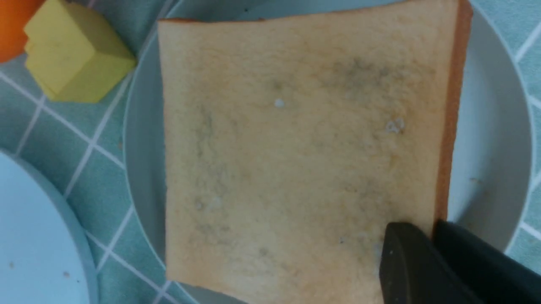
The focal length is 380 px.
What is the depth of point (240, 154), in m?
0.136
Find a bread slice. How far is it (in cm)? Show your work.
Position in the image: (295, 147)
Endpoints: (166, 160), (452, 149)
Apparent size = sqrt((452 - 166)^2 + (160 - 149)^2) = 286 px
Physical size: about 10.1 cm
Distance from the camera = focal length * physical size / apparent size = 380 * 10.1 / 286 = 13.4 cm
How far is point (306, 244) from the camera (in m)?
0.130
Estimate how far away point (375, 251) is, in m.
0.121
